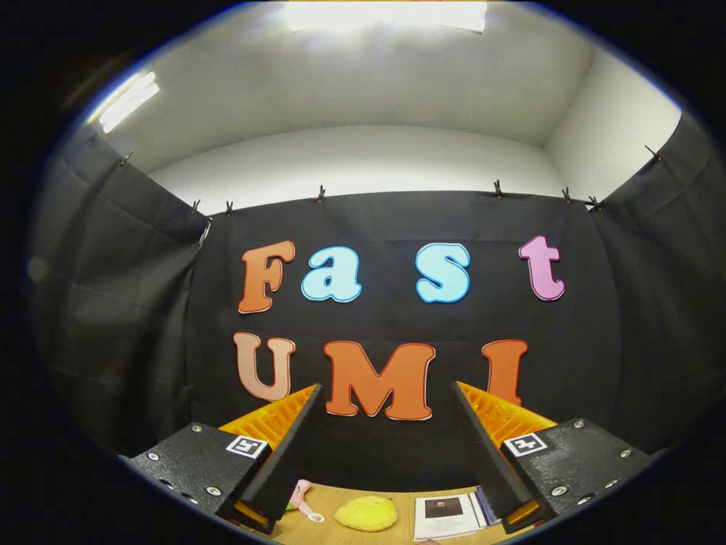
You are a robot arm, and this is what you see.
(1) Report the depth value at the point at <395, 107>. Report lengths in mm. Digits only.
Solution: 1796
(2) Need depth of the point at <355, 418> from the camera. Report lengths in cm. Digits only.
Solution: 69.8
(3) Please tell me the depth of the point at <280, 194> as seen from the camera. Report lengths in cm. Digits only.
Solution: 176.3
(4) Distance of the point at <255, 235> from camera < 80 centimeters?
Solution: no
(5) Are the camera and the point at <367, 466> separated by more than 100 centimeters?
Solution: no
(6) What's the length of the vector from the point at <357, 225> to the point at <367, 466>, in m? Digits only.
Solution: 1.062
